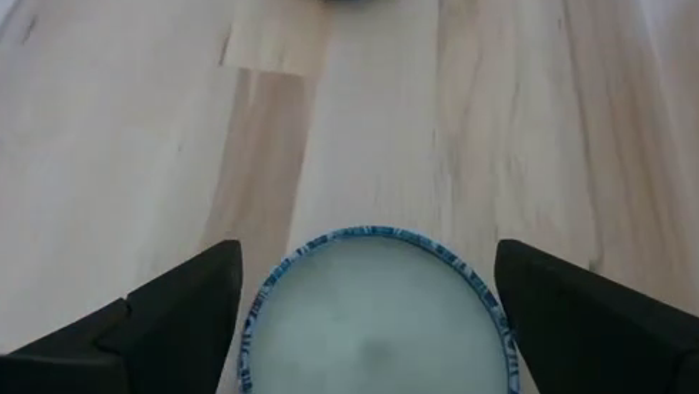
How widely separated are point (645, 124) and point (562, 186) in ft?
0.17

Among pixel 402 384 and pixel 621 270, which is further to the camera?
pixel 621 270

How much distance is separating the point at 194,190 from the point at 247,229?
0.03 meters

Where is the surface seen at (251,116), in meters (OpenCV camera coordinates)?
(-0.038, -0.032, 0.179)

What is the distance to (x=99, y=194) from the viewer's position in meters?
0.16

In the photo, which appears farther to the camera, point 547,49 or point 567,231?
point 547,49

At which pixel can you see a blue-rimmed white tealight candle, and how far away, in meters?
(373, 339), 0.108 meters

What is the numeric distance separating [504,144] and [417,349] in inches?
4.03

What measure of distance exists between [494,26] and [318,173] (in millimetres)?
115

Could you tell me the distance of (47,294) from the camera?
0.14 meters

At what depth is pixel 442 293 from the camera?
0.11 metres

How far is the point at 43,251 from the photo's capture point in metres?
0.14

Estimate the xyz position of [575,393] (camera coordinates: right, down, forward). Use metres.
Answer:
(0.038, 0.033, 0.081)

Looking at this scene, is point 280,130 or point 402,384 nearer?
point 402,384

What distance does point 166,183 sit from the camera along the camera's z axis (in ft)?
0.53

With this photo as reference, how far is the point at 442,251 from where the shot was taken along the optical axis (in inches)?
4.54

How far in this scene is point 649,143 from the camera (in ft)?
0.61

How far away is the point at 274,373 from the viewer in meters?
0.10
